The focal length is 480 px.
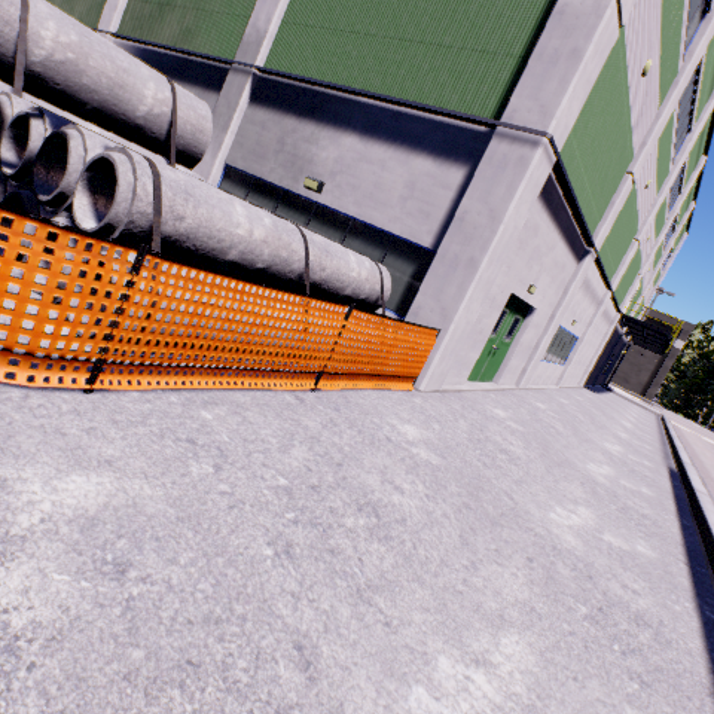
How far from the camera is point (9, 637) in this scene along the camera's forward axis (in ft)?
6.99

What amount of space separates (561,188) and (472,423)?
5721 millimetres

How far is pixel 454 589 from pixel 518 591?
864mm

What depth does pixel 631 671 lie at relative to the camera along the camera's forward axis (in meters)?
4.31

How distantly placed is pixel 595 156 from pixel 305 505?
11515 mm

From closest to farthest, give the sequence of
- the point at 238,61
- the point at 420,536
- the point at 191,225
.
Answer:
the point at 420,536, the point at 191,225, the point at 238,61

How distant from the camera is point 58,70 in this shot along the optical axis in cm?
853

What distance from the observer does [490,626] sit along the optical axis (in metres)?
3.95

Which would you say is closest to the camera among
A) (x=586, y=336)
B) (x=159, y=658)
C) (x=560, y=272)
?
(x=159, y=658)

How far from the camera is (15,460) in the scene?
112 inches

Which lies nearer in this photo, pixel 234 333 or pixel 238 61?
pixel 234 333

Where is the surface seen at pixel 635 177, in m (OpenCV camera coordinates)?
(8.93, -5.77, 14.88)

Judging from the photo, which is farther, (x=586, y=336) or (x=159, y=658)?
(x=586, y=336)

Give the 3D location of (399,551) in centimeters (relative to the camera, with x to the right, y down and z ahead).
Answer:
(35, 161, 415)

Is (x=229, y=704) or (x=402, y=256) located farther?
(x=402, y=256)

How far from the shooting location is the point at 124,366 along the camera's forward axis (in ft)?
13.2

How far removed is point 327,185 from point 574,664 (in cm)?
955

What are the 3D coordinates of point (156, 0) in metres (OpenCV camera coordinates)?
(-6.57, -11.70, 14.67)

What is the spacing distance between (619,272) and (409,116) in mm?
16106

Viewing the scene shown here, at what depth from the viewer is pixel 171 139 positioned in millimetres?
10409

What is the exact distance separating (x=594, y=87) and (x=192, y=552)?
1073 centimetres

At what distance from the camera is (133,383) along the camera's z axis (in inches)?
162

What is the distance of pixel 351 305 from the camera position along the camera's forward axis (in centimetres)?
607
